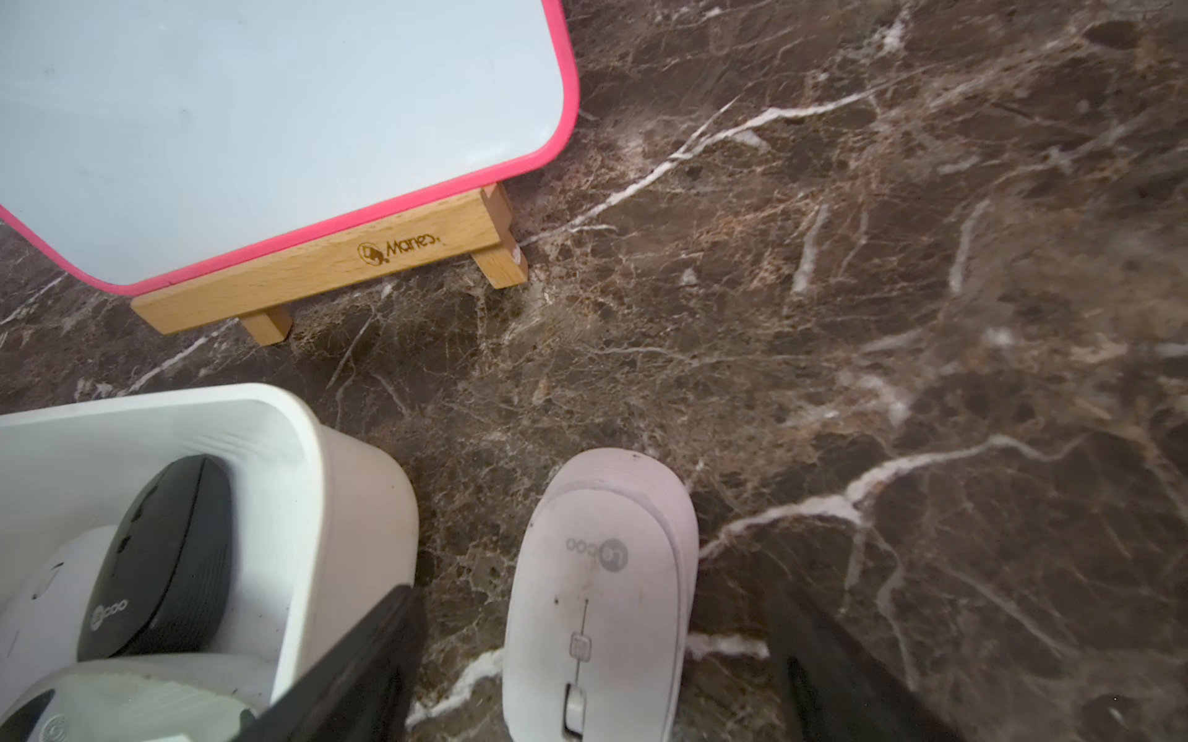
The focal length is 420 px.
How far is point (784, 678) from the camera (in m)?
0.09
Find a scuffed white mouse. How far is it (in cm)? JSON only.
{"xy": [604, 598], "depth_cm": 12.7}
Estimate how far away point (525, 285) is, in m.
0.21
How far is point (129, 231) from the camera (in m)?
0.20
